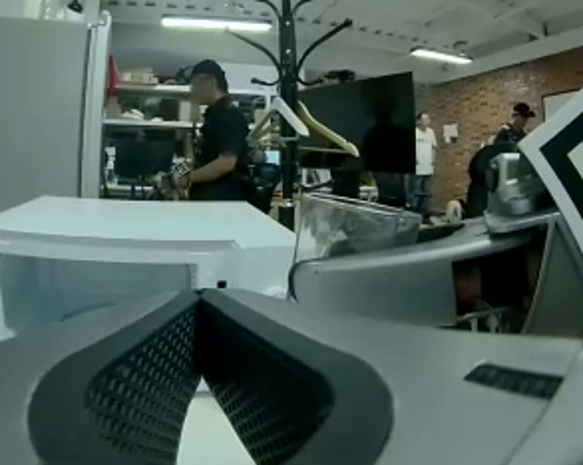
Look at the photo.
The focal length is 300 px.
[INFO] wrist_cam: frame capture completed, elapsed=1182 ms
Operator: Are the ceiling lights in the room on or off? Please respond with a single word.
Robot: On
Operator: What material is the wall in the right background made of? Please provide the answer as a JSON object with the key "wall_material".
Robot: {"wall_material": "brick"}
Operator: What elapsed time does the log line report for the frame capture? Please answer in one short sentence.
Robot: The reported elapsed time is 1182 ms.
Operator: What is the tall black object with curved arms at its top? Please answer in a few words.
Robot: A coat stand
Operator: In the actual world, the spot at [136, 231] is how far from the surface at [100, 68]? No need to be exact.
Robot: About 22 inches
